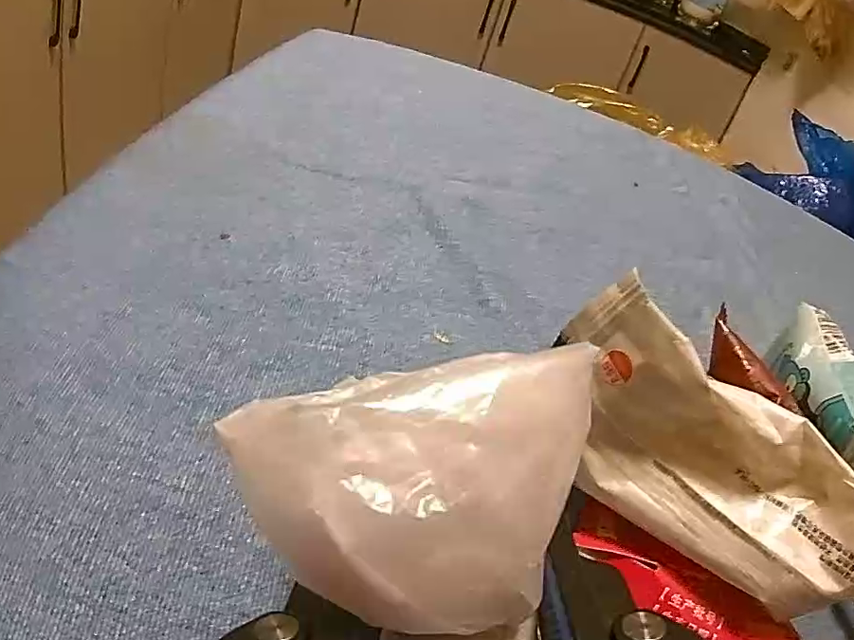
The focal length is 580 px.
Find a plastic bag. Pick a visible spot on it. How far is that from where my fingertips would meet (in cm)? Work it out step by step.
Where the fingertips would meet: at (459, 517), depth ~ 13.1 cm
Plastic bag: at (409, 498), depth ~ 7.0 cm
Forward = object depth - fingertip depth = 7.0 - 13.1 = -6.1 cm
Right of the fingertips ~ -0.6 cm
Down from the fingertips ~ -1.9 cm
Distance = sqrt(forward**2 + right**2 + down**2) = sqrt((-6.1)**2 + (-0.6)**2 + (-1.9)**2) = 6.4 cm
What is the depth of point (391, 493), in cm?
6.9
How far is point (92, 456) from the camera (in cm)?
13.0
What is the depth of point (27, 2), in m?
0.585
